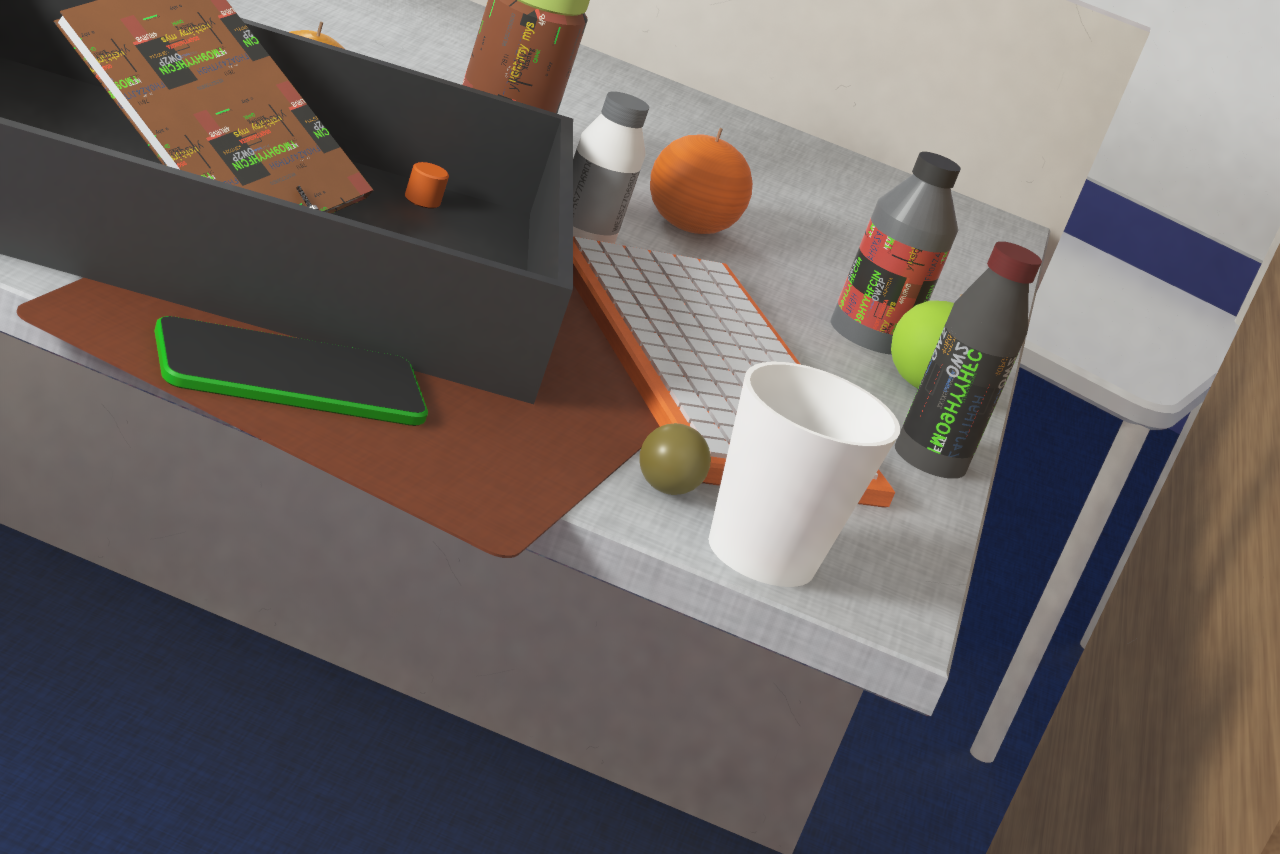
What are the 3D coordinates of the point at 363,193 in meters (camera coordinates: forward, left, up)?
(1.436, 0.174, 0.147)

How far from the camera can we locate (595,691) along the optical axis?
7.292 feet

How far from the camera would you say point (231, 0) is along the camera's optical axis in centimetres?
179.1

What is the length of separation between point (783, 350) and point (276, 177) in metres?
0.340

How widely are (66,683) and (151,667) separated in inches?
3.62

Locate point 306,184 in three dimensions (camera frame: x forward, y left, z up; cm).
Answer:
(141.1, 20.6, 15.0)

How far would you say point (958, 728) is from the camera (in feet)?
8.424

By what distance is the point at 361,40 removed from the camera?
180.7 cm

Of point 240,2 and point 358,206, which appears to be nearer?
point 358,206

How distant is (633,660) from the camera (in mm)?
2201

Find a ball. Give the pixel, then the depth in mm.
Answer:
[675,459], 1252 mm

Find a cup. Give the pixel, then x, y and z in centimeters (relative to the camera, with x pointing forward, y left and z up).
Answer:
(795, 470), at (118.0, -8.0, -2.2)

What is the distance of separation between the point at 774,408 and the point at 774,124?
0.764 metres

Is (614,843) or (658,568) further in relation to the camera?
(614,843)

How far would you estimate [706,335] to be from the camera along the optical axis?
1.459 meters

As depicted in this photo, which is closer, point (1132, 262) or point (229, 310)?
point (229, 310)

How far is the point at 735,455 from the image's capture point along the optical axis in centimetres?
120.6

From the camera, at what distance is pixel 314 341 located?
1280 millimetres

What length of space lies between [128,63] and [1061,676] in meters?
1.688
